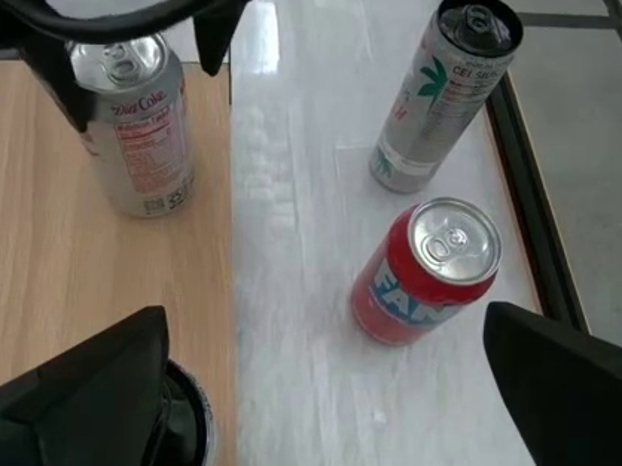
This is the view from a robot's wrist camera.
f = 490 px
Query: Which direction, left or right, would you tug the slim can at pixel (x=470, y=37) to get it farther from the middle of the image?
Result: right
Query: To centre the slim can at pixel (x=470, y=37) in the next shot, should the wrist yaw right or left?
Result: right
